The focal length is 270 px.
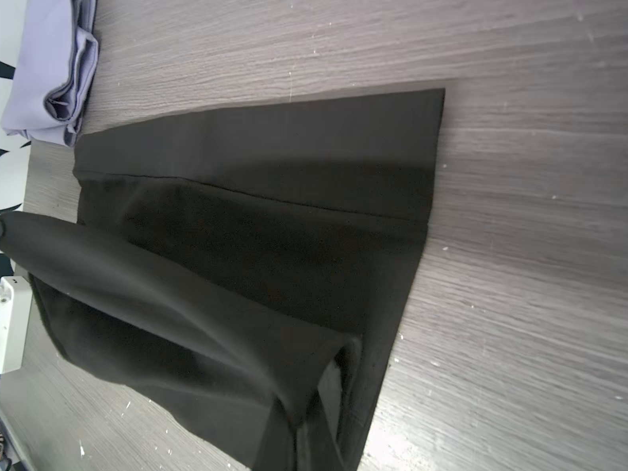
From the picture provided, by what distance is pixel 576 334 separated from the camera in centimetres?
13.6

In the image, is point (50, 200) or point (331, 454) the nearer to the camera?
point (331, 454)

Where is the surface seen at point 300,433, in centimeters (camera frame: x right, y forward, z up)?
(-0.4, 6.9, -4.8)

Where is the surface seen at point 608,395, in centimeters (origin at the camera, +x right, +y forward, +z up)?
(13.8, 12.9, -7.0)

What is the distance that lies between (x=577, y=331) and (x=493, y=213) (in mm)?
65

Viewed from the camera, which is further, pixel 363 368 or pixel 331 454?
pixel 363 368

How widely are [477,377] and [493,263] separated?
0.061 m

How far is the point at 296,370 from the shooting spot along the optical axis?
9.2cm

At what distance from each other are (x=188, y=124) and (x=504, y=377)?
12.49 inches

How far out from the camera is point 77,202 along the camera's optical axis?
0.390 metres

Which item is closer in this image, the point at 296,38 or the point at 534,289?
the point at 534,289

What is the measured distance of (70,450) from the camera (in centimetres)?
36.3

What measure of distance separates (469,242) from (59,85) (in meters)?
0.541

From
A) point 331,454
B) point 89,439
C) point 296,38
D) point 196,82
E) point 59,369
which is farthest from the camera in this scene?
point 59,369

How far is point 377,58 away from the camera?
0.629 ft

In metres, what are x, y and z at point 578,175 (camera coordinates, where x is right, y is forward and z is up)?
(0.134, 0.139, 0.028)

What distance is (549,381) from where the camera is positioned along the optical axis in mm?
139

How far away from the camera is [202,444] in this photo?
0.247 meters

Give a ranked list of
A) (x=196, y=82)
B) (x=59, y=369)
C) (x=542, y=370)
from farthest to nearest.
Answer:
(x=59, y=369)
(x=196, y=82)
(x=542, y=370)

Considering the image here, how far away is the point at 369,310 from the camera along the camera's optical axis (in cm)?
17.6

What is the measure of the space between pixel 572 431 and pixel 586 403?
15mm

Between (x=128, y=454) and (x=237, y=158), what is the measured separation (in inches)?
13.40

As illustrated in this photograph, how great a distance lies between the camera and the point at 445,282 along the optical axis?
16.3 centimetres
